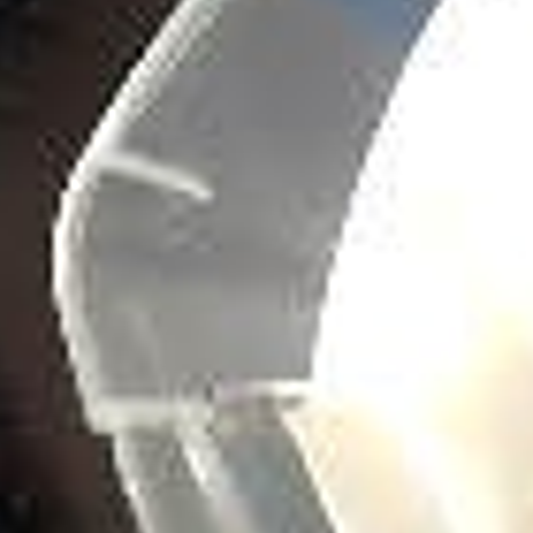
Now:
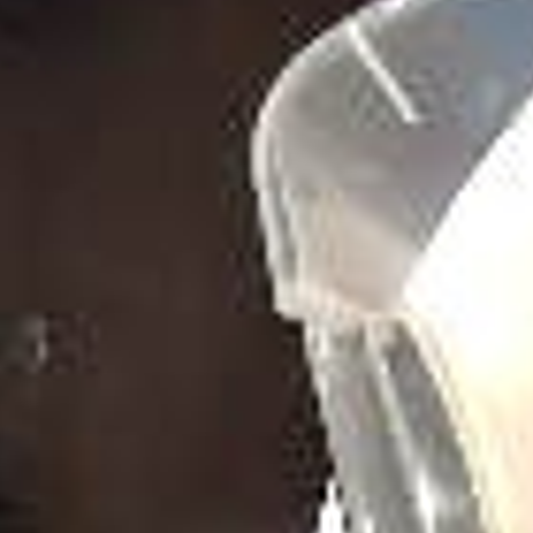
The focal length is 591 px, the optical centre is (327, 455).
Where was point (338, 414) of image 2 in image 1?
[156, 521]
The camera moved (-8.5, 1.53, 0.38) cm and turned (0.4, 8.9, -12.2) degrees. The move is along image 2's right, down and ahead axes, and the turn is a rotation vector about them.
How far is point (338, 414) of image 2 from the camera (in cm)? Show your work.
Same point in image 1: (156, 521)
Lens distortion: small
Without the rotation = (156, 521) rotated by (-0.4, -8.9, 12.2) degrees = (40, 479)
Disparity in x = 40 − 338 = -298 px
Pixels from centre = 40 − 327 = -287 px
Depth = (focal length × move right − pixels from centre × move ahead) / disparity = (591 × (-8.5) − (-287) × 0.38) / (-298) = (-5023.5 − (-109.06)) / (-298) = -4914.44 / (-298) = 16.5 cm
